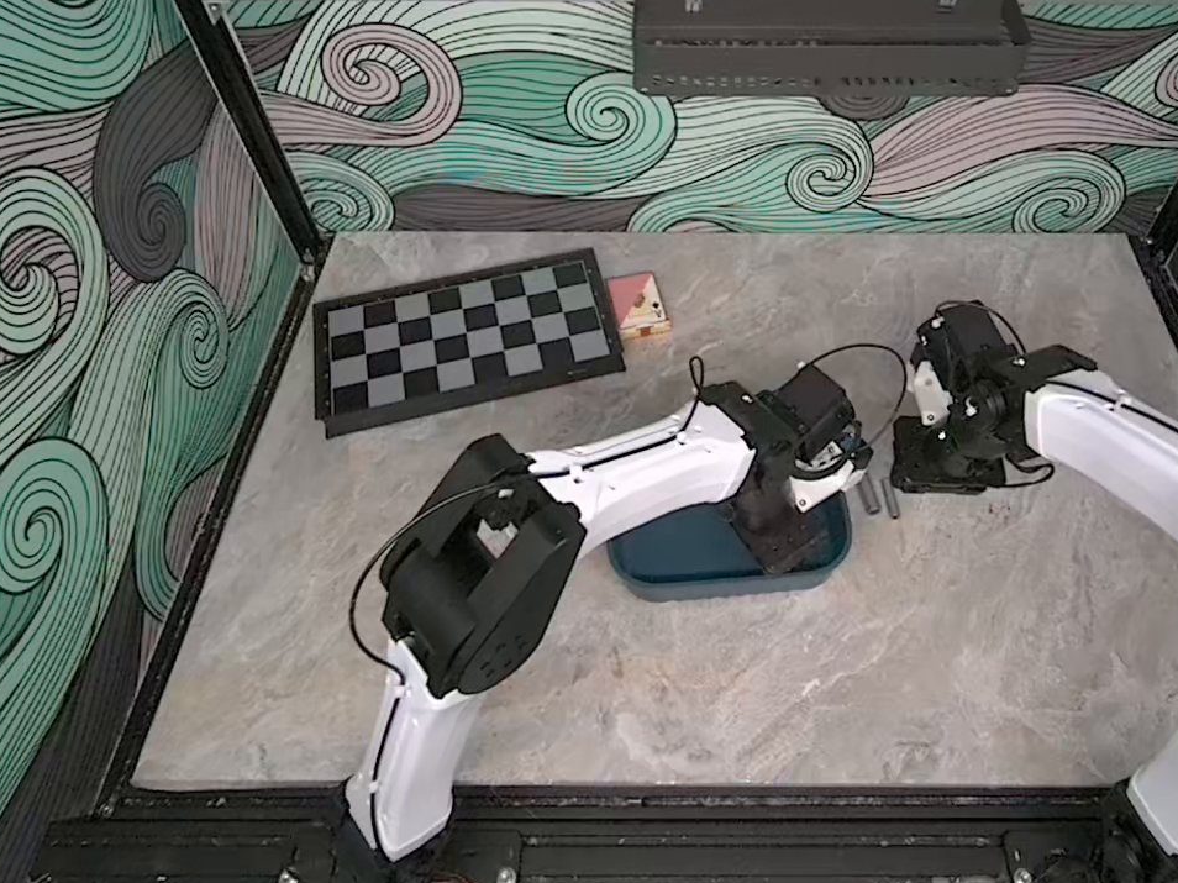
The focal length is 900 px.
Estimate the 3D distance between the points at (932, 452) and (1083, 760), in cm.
30.9
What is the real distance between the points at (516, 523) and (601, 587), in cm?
40.4
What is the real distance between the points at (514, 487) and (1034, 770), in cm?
58.2
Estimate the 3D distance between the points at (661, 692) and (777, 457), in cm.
32.3
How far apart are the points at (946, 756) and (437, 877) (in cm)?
45.2
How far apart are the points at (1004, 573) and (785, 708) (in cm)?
27.0
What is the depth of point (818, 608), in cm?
91.4
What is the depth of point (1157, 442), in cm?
56.4
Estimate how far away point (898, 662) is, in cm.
87.2
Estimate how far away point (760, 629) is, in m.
0.891
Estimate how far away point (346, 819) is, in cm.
64.1
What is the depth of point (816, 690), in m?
0.854
